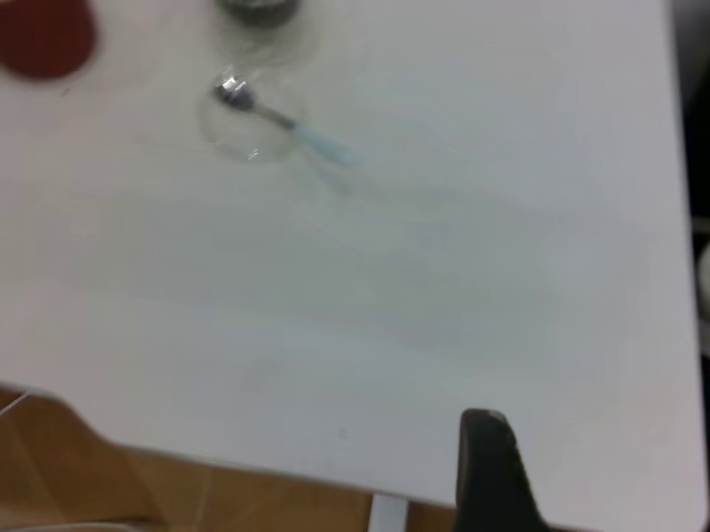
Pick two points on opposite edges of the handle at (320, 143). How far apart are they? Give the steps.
Physical size ≈ 6.0 cm
Edges: (293, 129), (357, 164)
Apparent size = √((357 − 293)² + (164 − 129)²) = 73 px
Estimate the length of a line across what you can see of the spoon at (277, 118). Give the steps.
Physical size ≈ 13.4 cm
Edges: (219, 80), (350, 167)
Apparent size = √((350 − 219)² + (167 − 80)²) = 157 px
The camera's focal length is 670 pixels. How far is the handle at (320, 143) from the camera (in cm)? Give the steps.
Distance = focal length × physical size ÷ apparent size = 670 × 6.0 ÷ 73 = 55.1 cm
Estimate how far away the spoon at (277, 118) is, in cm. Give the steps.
Distance = focal length × physical size ÷ apparent size = 670 × 13.4 ÷ 157 = 57.2 cm
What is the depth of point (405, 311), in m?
0.50
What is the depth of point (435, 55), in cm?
60.1
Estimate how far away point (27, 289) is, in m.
0.47
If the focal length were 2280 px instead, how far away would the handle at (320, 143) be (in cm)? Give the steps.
Distance = focal length × physical size ÷ apparent size = 2280 × 6.0 ÷ 73 = 187.4 cm
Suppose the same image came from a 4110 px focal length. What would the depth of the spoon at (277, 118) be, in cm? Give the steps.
Distance = focal length × physical size ÷ apparent size = 4110 × 13.4 ÷ 157 = 350.8 cm
